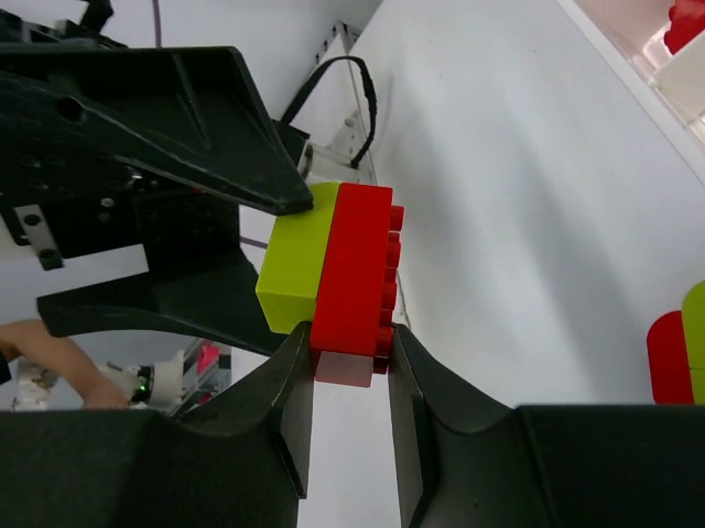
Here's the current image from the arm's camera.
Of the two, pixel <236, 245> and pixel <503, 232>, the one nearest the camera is pixel <236, 245>.
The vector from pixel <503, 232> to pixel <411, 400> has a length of 324 millimetres.
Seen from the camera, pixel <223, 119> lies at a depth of 161 millimetres.
